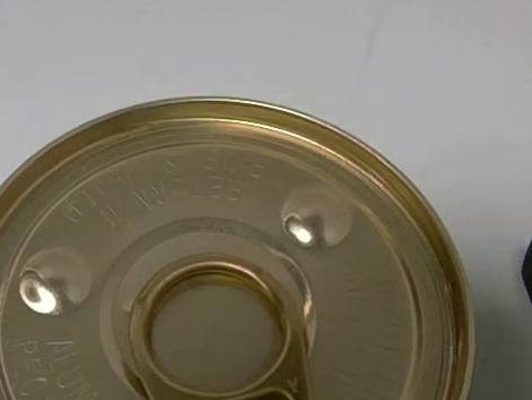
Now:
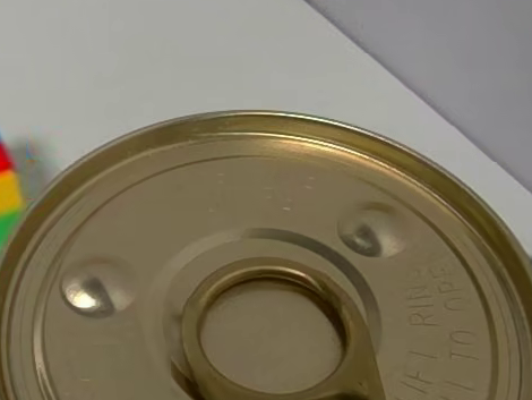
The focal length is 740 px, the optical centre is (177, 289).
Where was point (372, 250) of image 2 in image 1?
moved
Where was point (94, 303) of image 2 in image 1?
moved
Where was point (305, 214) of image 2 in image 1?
moved
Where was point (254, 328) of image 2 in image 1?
moved
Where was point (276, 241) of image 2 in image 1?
moved
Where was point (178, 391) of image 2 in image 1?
moved
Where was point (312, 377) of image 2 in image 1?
moved
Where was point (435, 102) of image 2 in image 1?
out of view
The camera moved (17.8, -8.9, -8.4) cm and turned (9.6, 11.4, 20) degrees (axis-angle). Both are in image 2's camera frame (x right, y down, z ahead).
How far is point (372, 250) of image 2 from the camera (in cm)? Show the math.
Same point in image 1: it moved, so can't triangulate
Estimated depth ≈ 10.1 cm
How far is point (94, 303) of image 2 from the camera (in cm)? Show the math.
Same point in image 1: it moved, so can't triangulate
Estimated depth ≈ 9.6 cm
